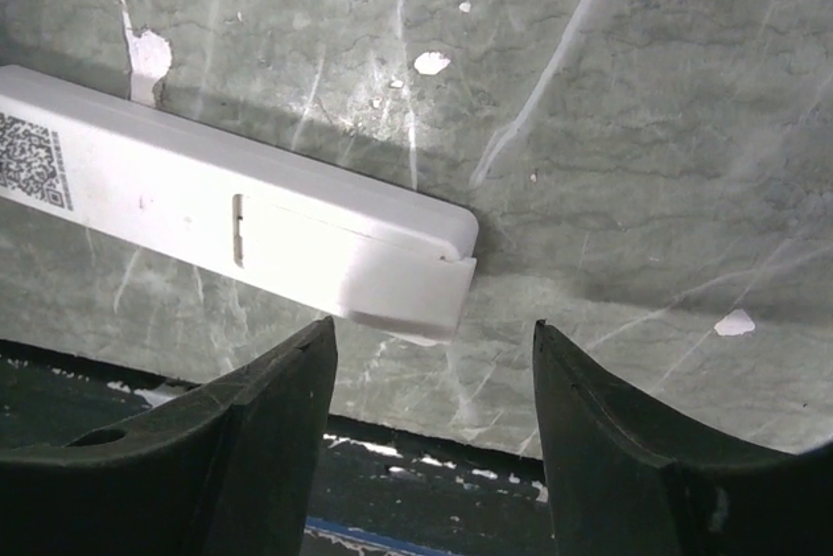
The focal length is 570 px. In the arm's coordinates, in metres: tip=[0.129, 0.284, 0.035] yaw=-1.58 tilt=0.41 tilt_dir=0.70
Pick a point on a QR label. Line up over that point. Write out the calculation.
QR label: pixel (21, 140)
Spot straight below the gripper: (436, 324)
Gap right in the picture ~ -0.116 m
Gap up in the picture ~ 0.042 m
Picture right, in the arm's axes = (cos(yaw), sin(yaw)) = (cos(-1.58), sin(-1.58)) = (-0.009, -1.000)
Picture up, in the arm's axes = (-sin(yaw), cos(yaw)) = (1.000, -0.009)
Move = gap right * picture right + gap up * picture up = -0.116 * (-0.009, -1.000) + 0.042 * (1.000, -0.009) = (0.043, 0.116) m
Target = tip + move = (0.129, 0.284) + (0.043, 0.116) = (0.172, 0.400) m
Distance to move = sqrt(0.043**2 + 0.116**2) = 0.124 m
Lined up before the move (within 0.02 m)? 0.124 >= 0.02, so no
